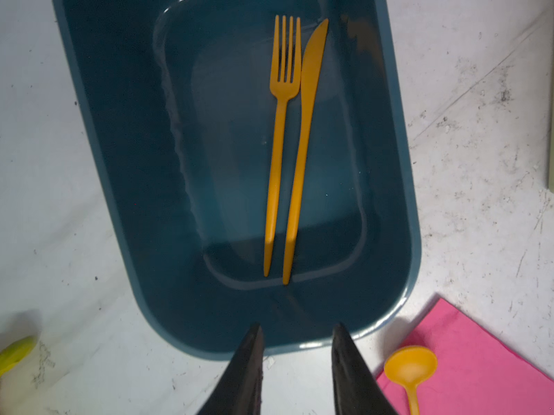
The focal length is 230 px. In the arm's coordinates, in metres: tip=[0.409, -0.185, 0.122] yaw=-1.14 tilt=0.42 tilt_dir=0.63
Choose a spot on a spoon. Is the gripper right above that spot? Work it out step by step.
Spoon: pixel (410, 366)
Spot straight below the gripper: (306, 263)
Offset right in the picture ≈ 0.082 m
Offset up in the picture ≈ -0.074 m
Picture right, in the arm's axes = (cos(yaw), sin(yaw)) = (cos(-1.14), sin(-1.14)) = (0.418, -0.909)
Picture up, in the arm's axes = (-sin(yaw), cos(yaw)) = (0.909, 0.418)
Move = offset right × picture right + offset up × picture up = 0.082 × (0.418, -0.909) + (-0.074) × (0.909, 0.418) = (-0.033, -0.105) m
New position = tip + move = (0.409, -0.185) + (-0.033, -0.105) = (0.376, -0.290) m
Distance to move = √((-0.033)² + (-0.105)²) = 0.110 m
Lined up (within 0.02 m)? 0.110 ≥ 0.02, so no
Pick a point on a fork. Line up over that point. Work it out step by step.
Fork: pixel (285, 87)
Spot straight below the gripper: (306, 263)
Offset right in the picture ≈ -0.016 m
Offset up in the picture ≈ 0.128 m
Picture right, in the arm's axes = (cos(yaw), sin(yaw)) = (cos(-1.14), sin(-1.14)) = (0.418, -0.909)
Picture up, in the arm's axes = (-sin(yaw), cos(yaw)) = (0.909, 0.418)
Move = offset right × picture right + offset up × picture up = -0.016 × (0.418, -0.909) + 0.128 × (0.909, 0.418) = (0.110, 0.068) m
New position = tip + move = (0.409, -0.185) + (0.110, 0.068) = (0.519, -0.117) m
Distance to move = √(0.110² + 0.068²) = 0.129 m
Lined up before moving (within 0.02 m)? 0.129 ≥ 0.02, so no
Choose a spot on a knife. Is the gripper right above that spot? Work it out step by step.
Knife: pixel (313, 56)
Spot straight below the gripper: (306, 263)
Offset right in the picture ≈ 0.005 m
Offset up in the picture ≈ 0.148 m
Picture right, in the arm's axes = (cos(yaw), sin(yaw)) = (cos(-1.14), sin(-1.14)) = (0.418, -0.909)
Picture up, in the arm's axes = (-sin(yaw), cos(yaw)) = (0.909, 0.418)
Move = offset right × picture right + offset up × picture up = 0.005 × (0.418, -0.909) + 0.148 × (0.909, 0.418) = (0.137, 0.057) m
New position = tip + move = (0.409, -0.185) + (0.137, 0.057) = (0.546, -0.128) m
Distance to move = √(0.137² + 0.057²) = 0.148 m
Lined up (within 0.02 m)? 0.148 ≥ 0.02, so no
